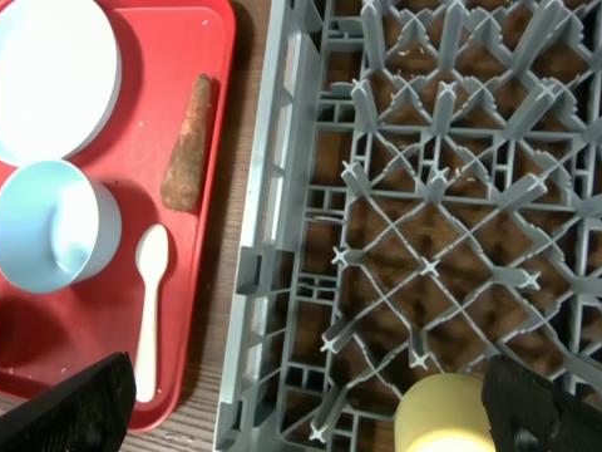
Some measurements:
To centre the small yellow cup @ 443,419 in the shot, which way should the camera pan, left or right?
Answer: right
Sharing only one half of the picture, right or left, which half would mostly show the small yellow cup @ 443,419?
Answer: right
